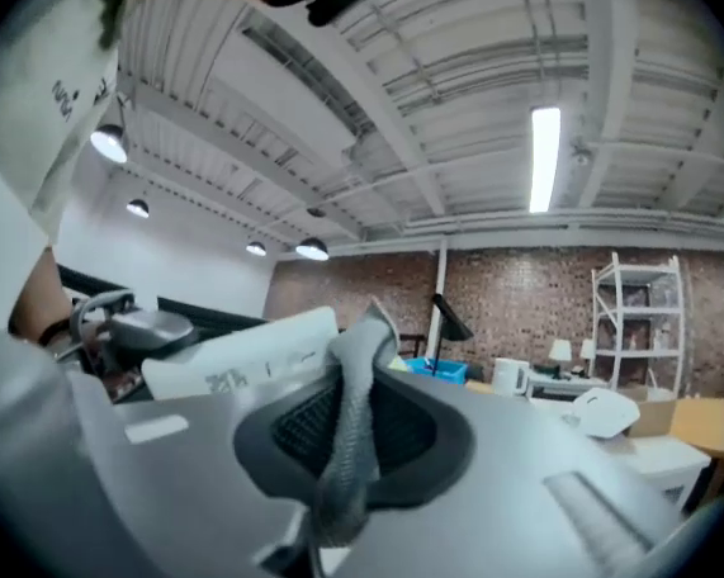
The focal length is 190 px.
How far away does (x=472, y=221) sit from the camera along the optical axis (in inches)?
85.54

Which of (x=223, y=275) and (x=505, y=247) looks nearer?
(x=505, y=247)

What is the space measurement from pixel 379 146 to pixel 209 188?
3.33m

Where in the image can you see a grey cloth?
(349, 421)

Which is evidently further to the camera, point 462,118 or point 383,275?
point 383,275

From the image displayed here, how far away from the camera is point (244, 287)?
16.417ft

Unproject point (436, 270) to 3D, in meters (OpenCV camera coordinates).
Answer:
(1.124, -0.268, 2.736)

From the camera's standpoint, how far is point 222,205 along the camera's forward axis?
306.7 cm

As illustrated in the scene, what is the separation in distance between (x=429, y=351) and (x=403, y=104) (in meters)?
2.78

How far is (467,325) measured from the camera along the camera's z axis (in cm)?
231.1

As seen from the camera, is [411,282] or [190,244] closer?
[411,282]

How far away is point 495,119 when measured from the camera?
1.07 meters

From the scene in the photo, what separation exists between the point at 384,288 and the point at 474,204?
191.6 centimetres

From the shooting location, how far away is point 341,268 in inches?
156.95

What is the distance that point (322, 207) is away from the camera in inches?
114.57

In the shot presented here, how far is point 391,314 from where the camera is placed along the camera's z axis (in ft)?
9.98

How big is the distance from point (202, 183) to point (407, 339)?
14.528ft

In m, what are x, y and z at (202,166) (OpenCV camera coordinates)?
(-2.695, -1.993, 2.240)
